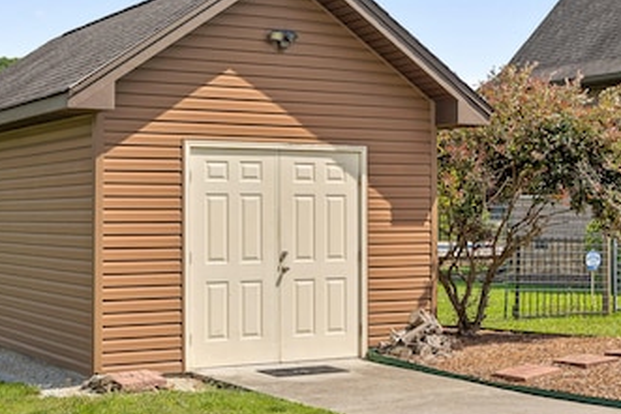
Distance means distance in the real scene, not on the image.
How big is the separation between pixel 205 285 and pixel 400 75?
340cm

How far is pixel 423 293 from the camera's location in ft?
42.8

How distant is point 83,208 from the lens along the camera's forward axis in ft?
36.6

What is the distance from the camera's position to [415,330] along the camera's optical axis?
41.5 feet

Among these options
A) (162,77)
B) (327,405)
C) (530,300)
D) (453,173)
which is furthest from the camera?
(530,300)

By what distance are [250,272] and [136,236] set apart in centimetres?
136

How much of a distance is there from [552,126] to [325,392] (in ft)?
15.6

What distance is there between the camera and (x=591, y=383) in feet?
34.4

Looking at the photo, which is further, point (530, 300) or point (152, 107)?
point (530, 300)

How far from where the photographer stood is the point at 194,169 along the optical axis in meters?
11.5

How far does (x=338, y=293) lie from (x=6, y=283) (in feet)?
14.1

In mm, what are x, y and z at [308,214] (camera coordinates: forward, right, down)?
(12134, -23, 81)

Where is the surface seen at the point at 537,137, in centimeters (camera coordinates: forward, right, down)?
(1315, 266, -82)

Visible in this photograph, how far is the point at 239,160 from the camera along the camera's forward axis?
38.5 feet

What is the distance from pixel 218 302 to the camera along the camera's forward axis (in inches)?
457

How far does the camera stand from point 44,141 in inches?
482

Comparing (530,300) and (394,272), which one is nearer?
(394,272)

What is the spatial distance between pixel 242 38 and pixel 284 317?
3034 mm

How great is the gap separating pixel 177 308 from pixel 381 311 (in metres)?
2.58

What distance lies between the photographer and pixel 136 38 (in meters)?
11.2

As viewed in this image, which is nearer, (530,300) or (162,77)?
(162,77)

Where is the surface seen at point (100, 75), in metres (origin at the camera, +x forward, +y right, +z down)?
(10.50, -2.00, -1.25)

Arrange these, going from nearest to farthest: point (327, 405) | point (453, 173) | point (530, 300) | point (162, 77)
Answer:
point (327, 405) < point (162, 77) < point (453, 173) < point (530, 300)
